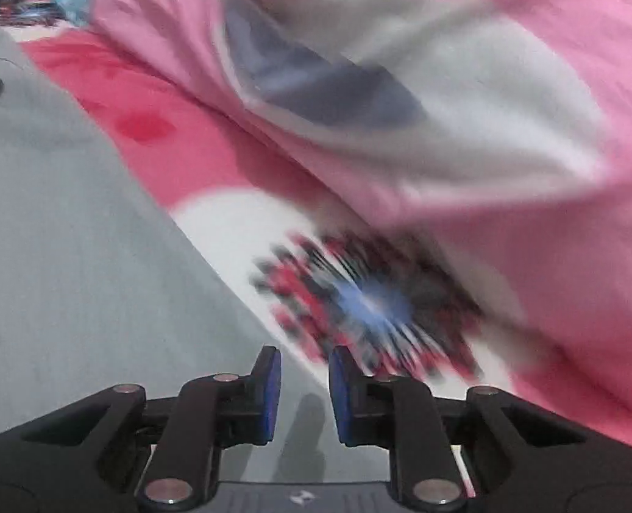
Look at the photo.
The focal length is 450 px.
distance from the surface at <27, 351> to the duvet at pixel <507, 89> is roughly 245mm
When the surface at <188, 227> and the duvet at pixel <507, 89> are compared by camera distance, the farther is the surface at <188, 227>.
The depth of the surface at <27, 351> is 163mm.
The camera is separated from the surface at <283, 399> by 189mm.
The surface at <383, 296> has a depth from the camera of 262mm.
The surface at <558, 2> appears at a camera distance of 186mm.
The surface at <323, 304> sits 247mm from the camera.
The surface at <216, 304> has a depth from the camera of 215mm.
